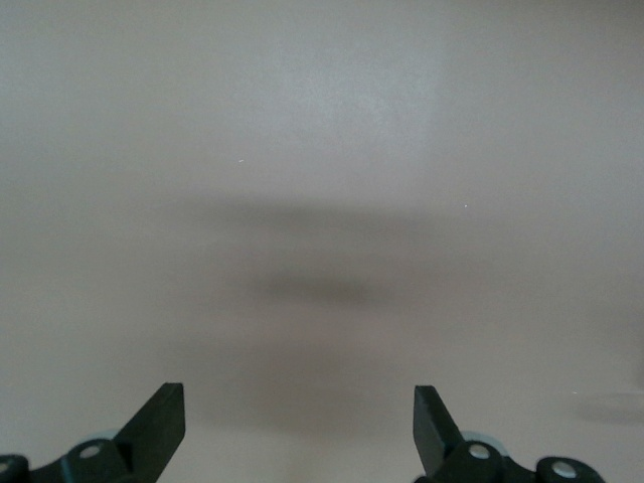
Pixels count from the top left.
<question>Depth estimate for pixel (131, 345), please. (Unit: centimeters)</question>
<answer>53 centimetres</answer>
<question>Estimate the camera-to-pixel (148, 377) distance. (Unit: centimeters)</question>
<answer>54 centimetres</answer>
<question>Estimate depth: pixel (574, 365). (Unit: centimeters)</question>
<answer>52 centimetres</answer>
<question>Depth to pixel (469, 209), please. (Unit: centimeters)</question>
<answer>47 centimetres</answer>
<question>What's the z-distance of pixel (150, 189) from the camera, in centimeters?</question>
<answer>47 centimetres</answer>
